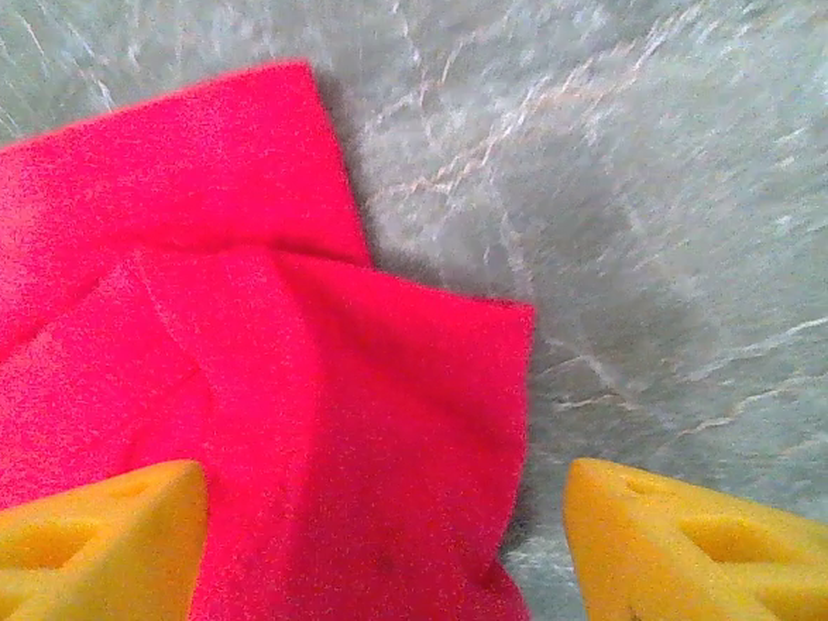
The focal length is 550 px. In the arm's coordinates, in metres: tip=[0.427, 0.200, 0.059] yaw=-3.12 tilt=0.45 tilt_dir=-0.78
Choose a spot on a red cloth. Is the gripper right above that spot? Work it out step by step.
Red cloth: pixel (174, 198)
Going straight down, the gripper lands at: (424, 424)
Gap right in the image ≈ -0.058 m
Gap up in the image ≈ 0.049 m
Image right, in the arm's axes = (cos(yaw), sin(yaw)) = (cos(-3.12), sin(-3.12)) = (-1.000, -0.022)
Image up, in the arm's axes = (-sin(yaw), cos(yaw)) = (0.022, -1.000)
Move = gap right × image right + gap up × image up = -0.058 × (-1.000, -0.022) + 0.049 × (0.022, -1.000) = (0.059, -0.048) m
Target = tip + move = (0.427, 0.200) + (0.059, -0.048) = (0.486, 0.152) m
Distance to move = √(0.059² + (-0.048)²) = 0.076 m
Lined up (within 0.02 m)? 0.076 ≥ 0.02, so no
